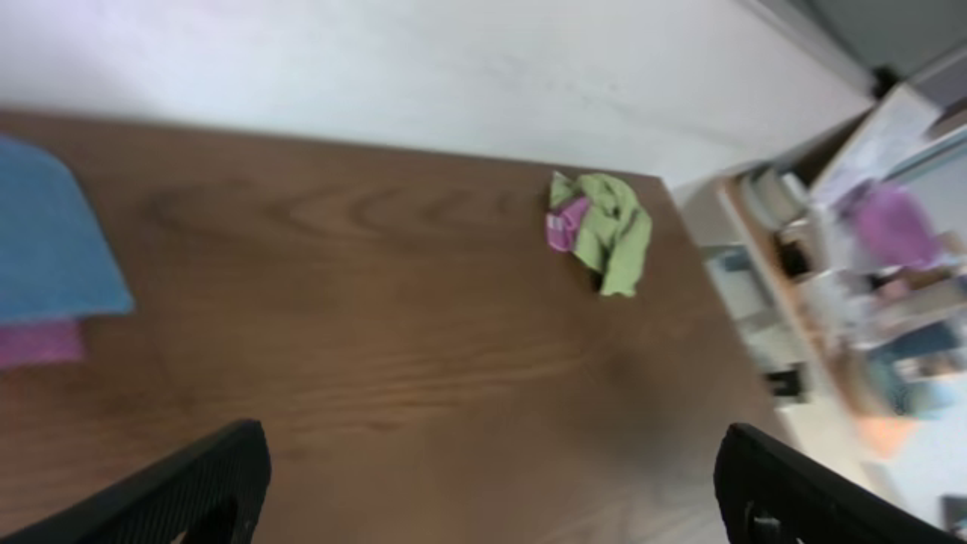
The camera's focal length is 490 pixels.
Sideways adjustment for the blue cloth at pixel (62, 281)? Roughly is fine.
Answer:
30 cm left
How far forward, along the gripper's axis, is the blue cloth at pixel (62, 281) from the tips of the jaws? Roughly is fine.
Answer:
24 cm
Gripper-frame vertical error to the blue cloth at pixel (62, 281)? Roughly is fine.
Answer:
9 cm down
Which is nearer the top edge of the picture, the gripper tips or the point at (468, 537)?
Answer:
the gripper tips
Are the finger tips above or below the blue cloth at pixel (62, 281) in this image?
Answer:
below
